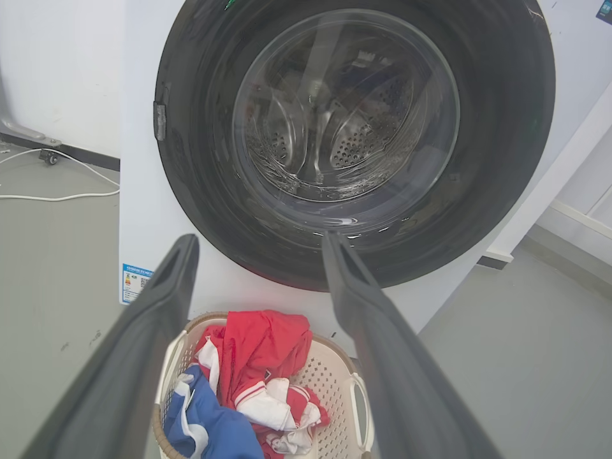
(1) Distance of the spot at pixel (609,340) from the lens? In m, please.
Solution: Roughly 1.166 m.
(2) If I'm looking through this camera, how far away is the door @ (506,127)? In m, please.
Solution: Roughly 0.394 m.
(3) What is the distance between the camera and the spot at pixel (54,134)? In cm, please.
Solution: Roughly 98.1 cm.
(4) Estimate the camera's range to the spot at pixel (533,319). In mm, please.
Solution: Roughly 1126 mm.
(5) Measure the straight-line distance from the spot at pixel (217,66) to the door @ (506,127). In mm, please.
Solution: Roughly 359 mm.
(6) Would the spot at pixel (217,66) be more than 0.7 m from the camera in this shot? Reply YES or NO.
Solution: NO.
